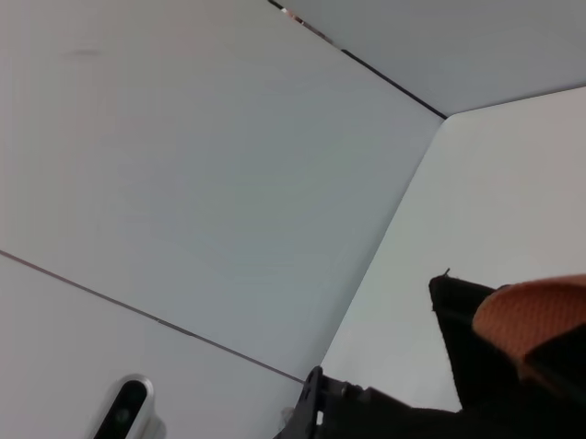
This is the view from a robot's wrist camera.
Question: Judge whether point <337, 251> lies more than 50 cm away from the camera. Reply YES or NO.
Answer: YES.

Question: Is point <9, 254> more in the foreground than the strap seen at <543, 320>? Reply YES or NO.
Answer: NO.

Question: From this vantage point, how far off is point <138, 321>, in centimeters?
Answer: About 66.3 cm.

Question: What is the distance between the camera and point <322, 227>, in centimeters?
Answer: About 72.0 cm.

Question: From where this photo was taken, how far away is point <373, 271>, in centimeters?
Answer: About 71.2 cm.

Question: Next, the distance between the strap seen at <543, 320> and point <9, 254>. Report lengths in centimeters.
Answer: About 57.8 cm.

Question: Could you check which is nearer to the camera, point <27, 269> or point <550, 126>?
Answer: Point <550, 126>.

